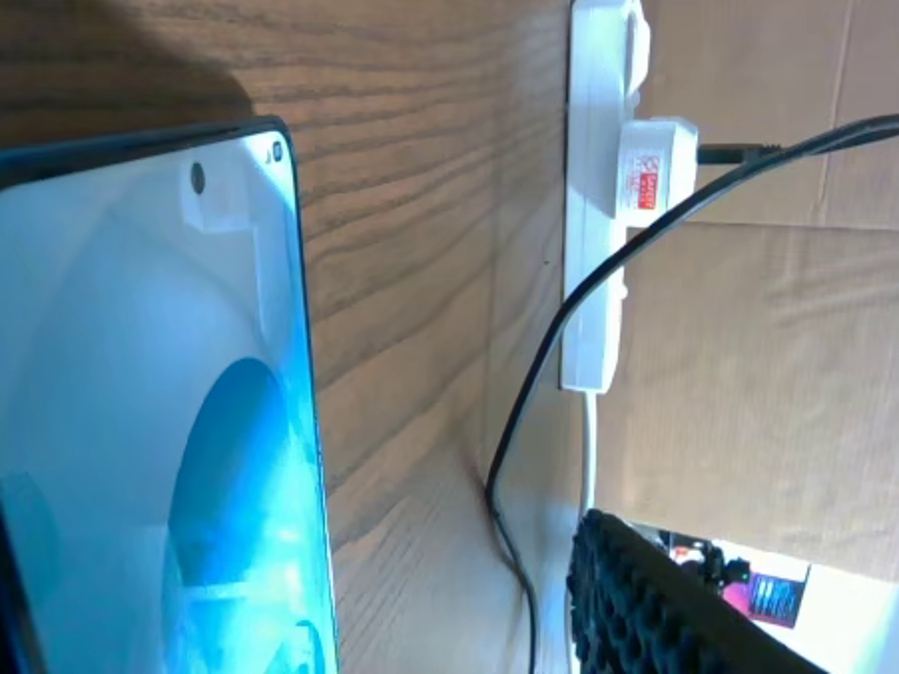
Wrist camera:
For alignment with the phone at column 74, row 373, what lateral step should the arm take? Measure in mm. 28 mm to the left.
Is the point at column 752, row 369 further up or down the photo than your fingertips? Up.
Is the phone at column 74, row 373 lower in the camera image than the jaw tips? No.
